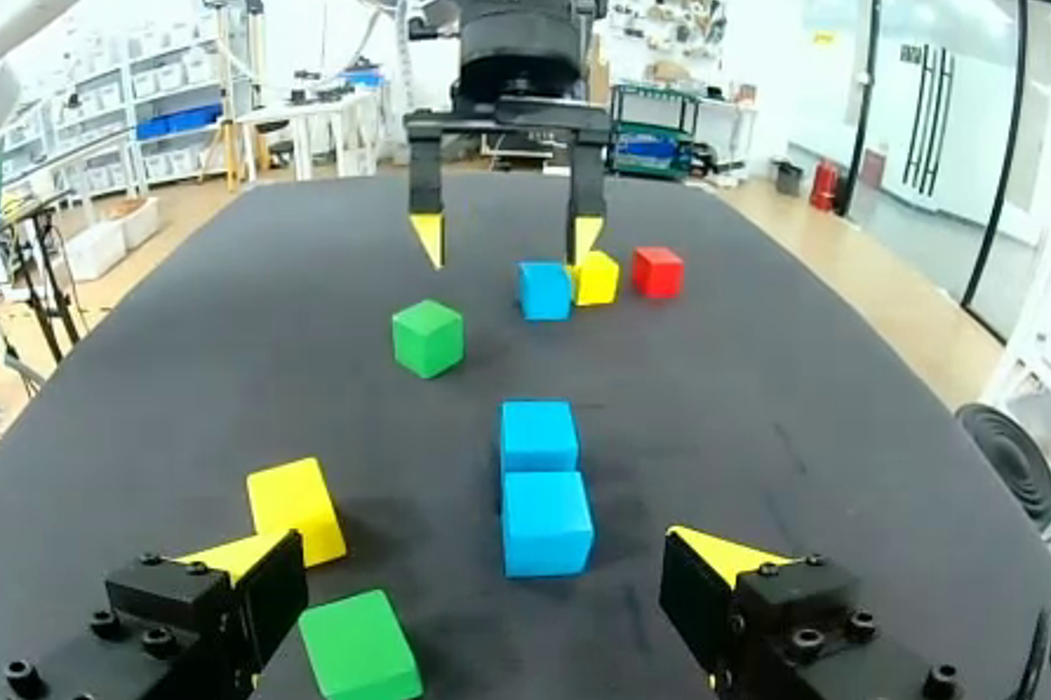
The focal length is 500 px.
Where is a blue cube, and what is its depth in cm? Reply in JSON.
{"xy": [546, 517], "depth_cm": 16.9}
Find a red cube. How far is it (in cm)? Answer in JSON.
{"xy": [657, 266], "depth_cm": 36.0}
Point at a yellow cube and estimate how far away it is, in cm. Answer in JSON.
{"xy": [290, 501], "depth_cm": 16.5}
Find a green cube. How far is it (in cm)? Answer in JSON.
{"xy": [358, 649], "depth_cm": 12.3}
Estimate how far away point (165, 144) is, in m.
3.520
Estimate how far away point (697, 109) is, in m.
3.802
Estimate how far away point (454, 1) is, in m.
0.271
